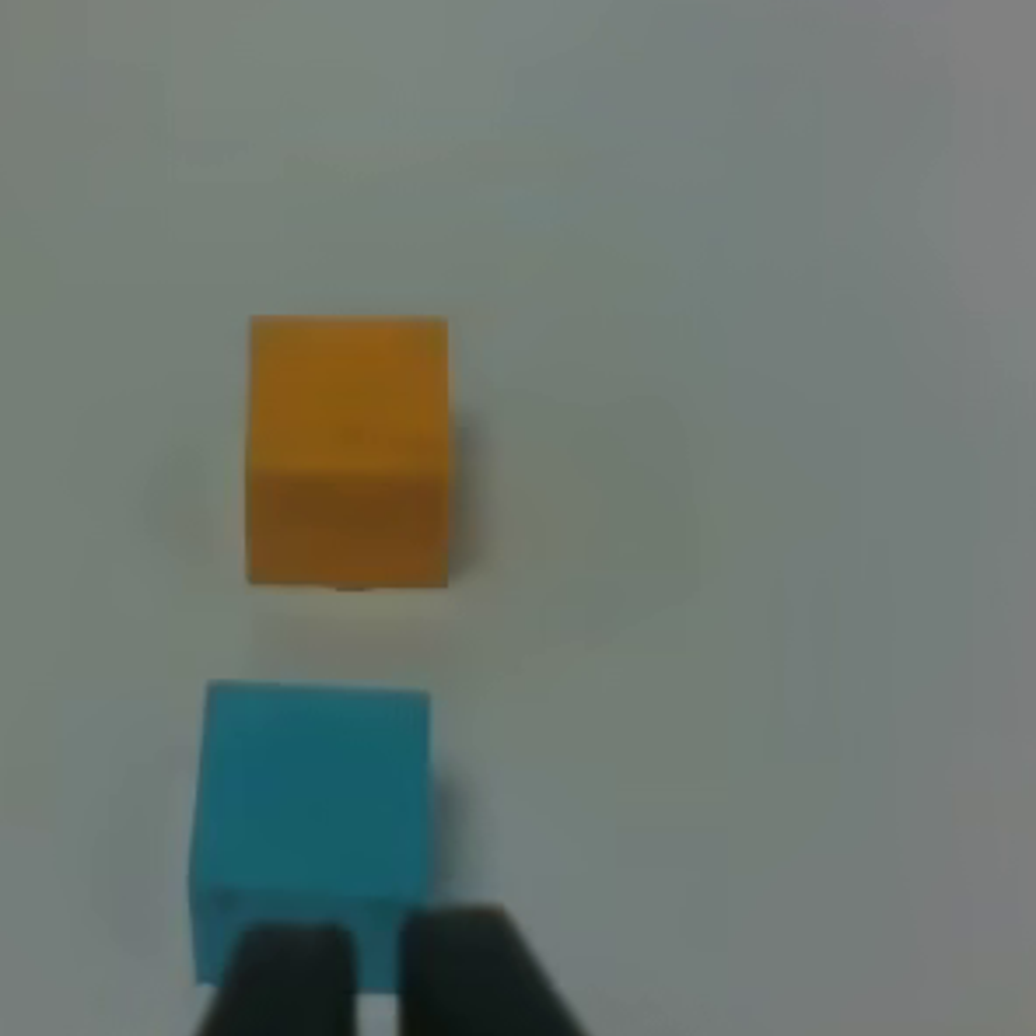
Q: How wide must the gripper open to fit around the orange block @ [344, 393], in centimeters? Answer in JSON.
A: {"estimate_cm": 3.9}
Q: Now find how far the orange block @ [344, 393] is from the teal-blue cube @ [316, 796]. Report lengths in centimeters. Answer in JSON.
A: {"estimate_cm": 9.1}
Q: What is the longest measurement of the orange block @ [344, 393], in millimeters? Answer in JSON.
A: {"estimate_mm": 55}
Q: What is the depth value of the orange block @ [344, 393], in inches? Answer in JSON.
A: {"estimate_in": 16.7}
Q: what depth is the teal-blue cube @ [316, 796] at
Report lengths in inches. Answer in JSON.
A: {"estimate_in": 14.6}
